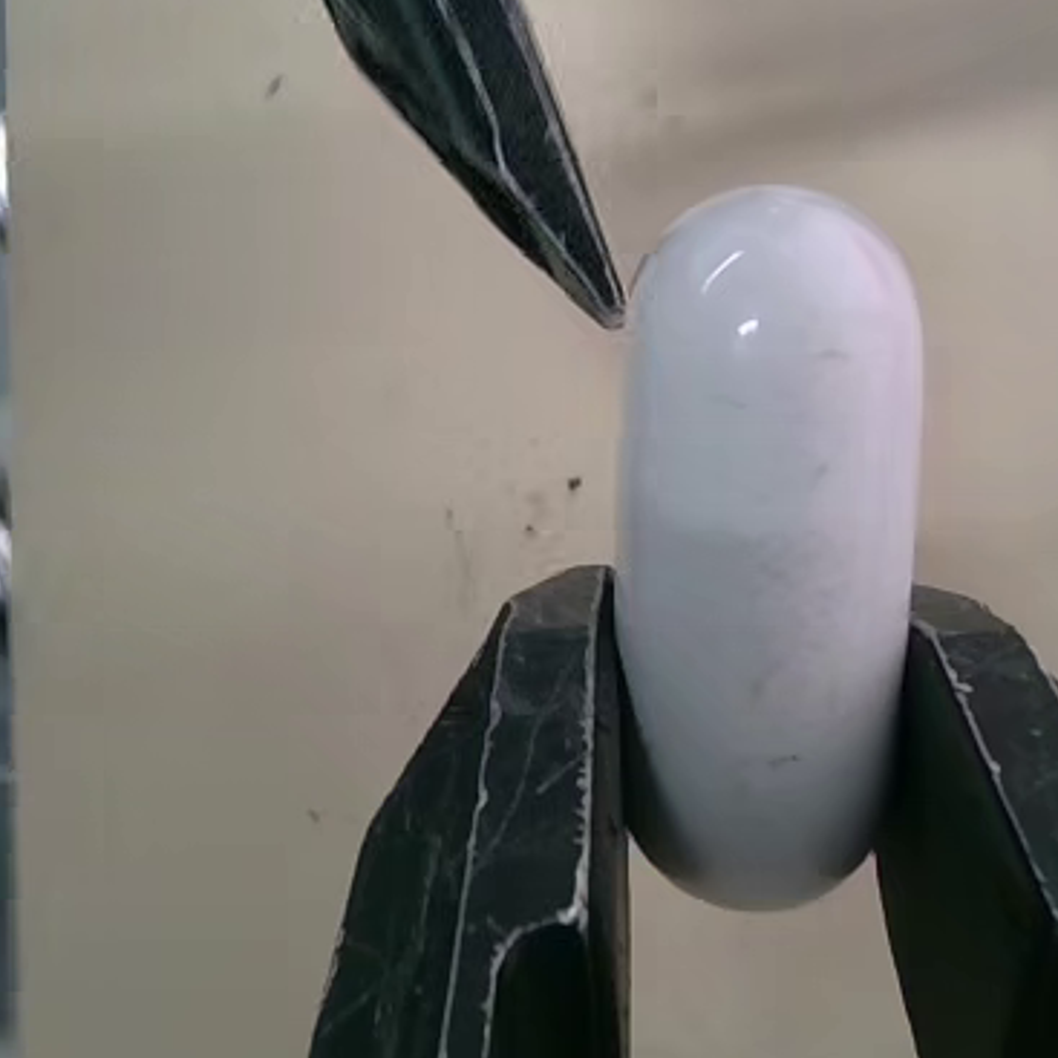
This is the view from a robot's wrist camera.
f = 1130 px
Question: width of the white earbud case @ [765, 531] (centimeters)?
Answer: 2.0 cm

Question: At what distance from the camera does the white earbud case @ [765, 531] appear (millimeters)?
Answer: 72 mm

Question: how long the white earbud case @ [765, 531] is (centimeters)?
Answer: 4.9 cm

